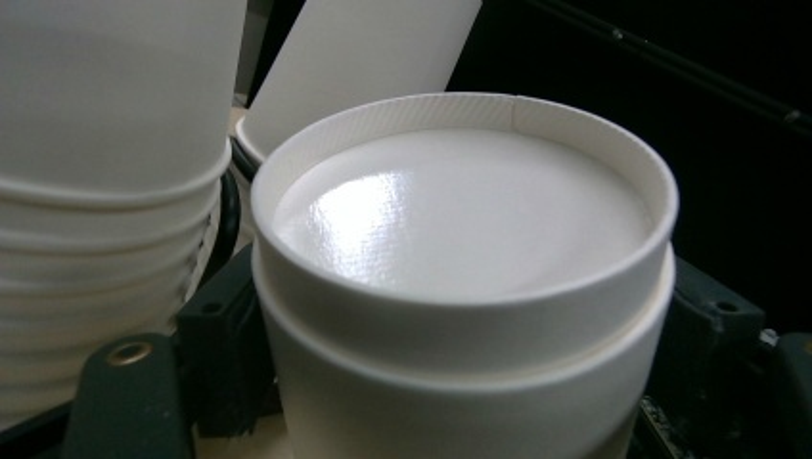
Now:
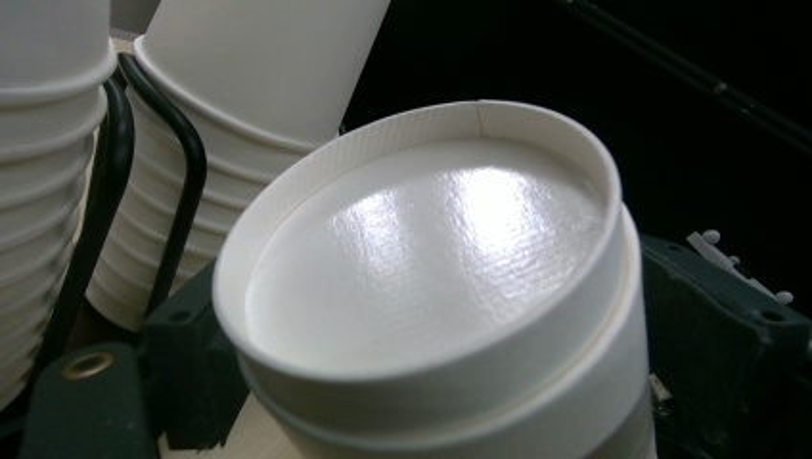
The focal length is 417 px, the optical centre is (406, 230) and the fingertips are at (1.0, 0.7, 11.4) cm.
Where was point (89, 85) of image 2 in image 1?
[212, 179]
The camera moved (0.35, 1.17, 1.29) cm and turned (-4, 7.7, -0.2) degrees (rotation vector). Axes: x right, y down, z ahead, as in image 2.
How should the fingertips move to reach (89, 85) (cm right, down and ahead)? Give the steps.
In image 1: (212, 179)
Lens distortion: small
Without the rotation = (212, 179) rotated by (4, -7.7, 0.2) degrees = (136, 143)
Shift in y = 143 - 85 = 58 px
Pixels from centre = 143 - 230 = -87 px
Depth = (focal length * move down - pixels from centre * move ahead) / shift = (417 * 1.17 - (-87) * 1.29) / 58 = (487.89 - (-112.23)) / 58 = 600.12 / 58 = 10.3 cm
Right of the camera = (x - centre x) * depth / focal length = (89 - 406) * 10.3 / 417 = -7.8 cm
Down from the camera = (y - centre y) * depth / focal length = (85 - 230) * 10.3 / 417 = -3.6 cm
From the fingertips = (right, down, depth) - fingertips = (-7.8, -3.6, 10.3) - (1.0, 0.7, 11.4) = (-8.8, -4.3, -1.1) cm
Between the fingers? no
